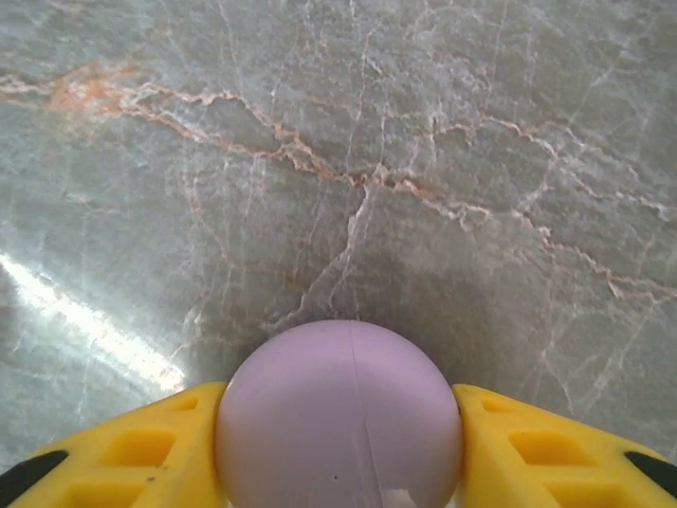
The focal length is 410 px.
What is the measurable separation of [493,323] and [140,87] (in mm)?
92

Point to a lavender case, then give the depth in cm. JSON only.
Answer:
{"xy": [339, 419], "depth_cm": 7.3}

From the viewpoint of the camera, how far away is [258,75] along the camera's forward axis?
3.34 inches

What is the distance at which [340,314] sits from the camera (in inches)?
3.69

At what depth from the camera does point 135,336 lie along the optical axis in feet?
0.31

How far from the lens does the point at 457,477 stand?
8.0 centimetres

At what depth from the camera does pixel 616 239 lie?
0.300 feet

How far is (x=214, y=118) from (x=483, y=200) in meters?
0.06

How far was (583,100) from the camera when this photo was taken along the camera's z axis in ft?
0.28

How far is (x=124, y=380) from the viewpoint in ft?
0.32

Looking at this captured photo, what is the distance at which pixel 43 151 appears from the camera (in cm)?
8.7

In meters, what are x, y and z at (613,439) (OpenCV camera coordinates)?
(0.044, 0.031, 0.067)

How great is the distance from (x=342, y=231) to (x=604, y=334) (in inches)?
2.59

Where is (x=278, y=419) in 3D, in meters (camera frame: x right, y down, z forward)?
(-0.011, 0.030, 0.073)
